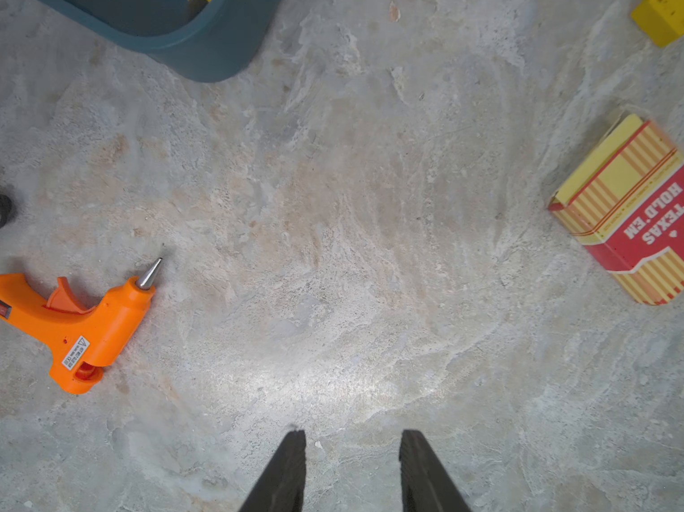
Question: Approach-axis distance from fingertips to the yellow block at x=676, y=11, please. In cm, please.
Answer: Roughly 16.8 cm ahead of the tips.

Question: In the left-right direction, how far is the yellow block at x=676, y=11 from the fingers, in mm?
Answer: About 193 mm to the right.

